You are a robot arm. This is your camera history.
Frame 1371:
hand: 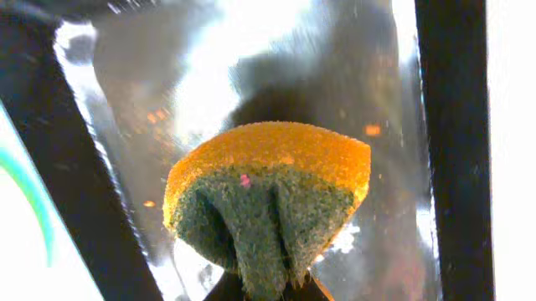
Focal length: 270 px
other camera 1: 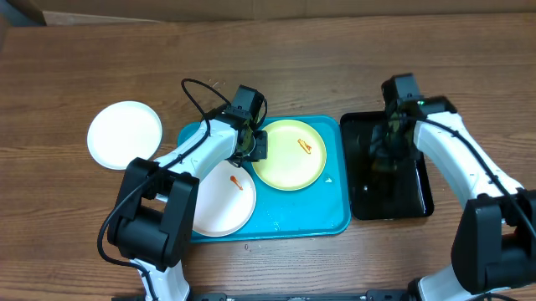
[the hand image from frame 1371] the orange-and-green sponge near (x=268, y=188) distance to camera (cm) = 6.8
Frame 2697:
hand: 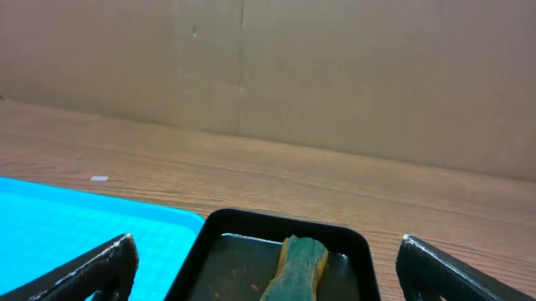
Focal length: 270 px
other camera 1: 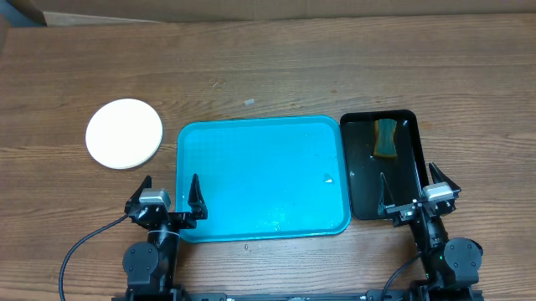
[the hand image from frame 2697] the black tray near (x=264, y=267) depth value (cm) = 30.6
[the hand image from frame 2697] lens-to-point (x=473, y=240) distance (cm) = 38.6
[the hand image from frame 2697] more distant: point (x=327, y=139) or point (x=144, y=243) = point (x=327, y=139)
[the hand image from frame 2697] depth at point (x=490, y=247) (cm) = 37.6
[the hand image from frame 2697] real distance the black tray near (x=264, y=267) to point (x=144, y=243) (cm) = 14.9
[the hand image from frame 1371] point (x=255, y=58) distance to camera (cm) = 13.6
